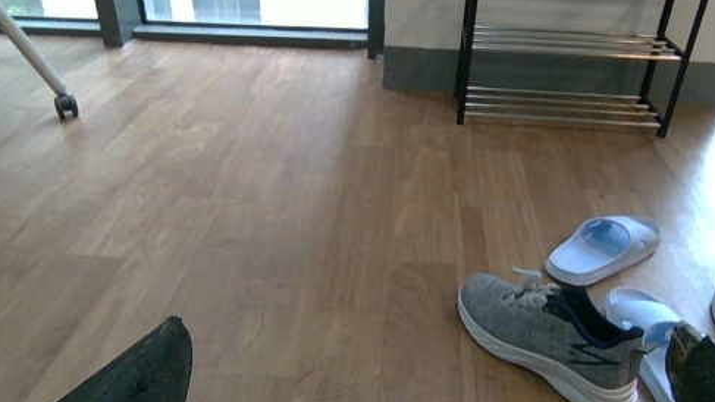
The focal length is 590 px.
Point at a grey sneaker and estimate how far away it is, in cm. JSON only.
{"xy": [542, 327], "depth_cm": 71.7}
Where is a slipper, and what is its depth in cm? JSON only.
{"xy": [608, 244], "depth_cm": 91.6}
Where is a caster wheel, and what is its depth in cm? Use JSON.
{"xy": [66, 103], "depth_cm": 141.8}
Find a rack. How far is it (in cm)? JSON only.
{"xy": [486, 103], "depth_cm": 148.3}
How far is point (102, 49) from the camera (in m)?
1.90
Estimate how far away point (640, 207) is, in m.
1.06
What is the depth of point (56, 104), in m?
1.42
